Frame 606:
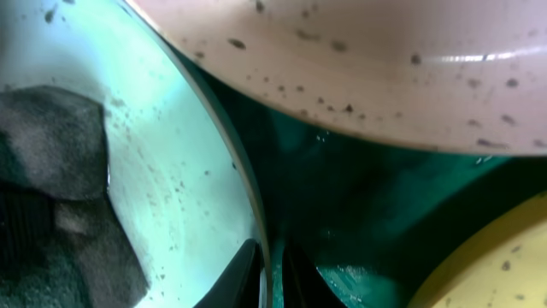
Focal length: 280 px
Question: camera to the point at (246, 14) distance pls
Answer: Close to 2.7 inches.

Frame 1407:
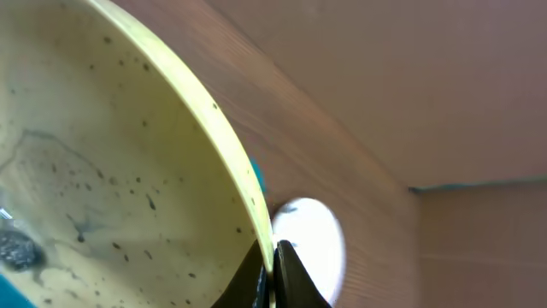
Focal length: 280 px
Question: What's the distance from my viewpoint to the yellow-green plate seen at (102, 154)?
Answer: 4.6 inches, roughly.

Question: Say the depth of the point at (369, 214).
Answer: Depth: 24.8 inches.

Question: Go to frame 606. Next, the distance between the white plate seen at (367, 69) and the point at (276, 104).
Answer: The distance is about 1.0 inches.

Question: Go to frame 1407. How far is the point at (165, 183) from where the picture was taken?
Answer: I'd estimate 4.3 inches.

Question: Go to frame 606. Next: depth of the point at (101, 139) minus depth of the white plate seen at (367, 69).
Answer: The gap is 1.3 inches.

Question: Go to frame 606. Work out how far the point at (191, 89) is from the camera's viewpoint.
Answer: Looks like 3.4 inches.

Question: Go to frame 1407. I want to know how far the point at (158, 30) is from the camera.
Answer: About 14.0 inches from the camera.

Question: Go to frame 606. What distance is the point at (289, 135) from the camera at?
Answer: It's about 3.3 inches away.

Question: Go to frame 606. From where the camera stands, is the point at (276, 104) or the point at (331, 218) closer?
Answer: It's the point at (276, 104).

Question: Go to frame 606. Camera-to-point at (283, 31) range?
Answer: 2.8 inches.

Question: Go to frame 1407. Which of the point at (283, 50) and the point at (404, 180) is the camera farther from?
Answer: Probably the point at (404, 180).

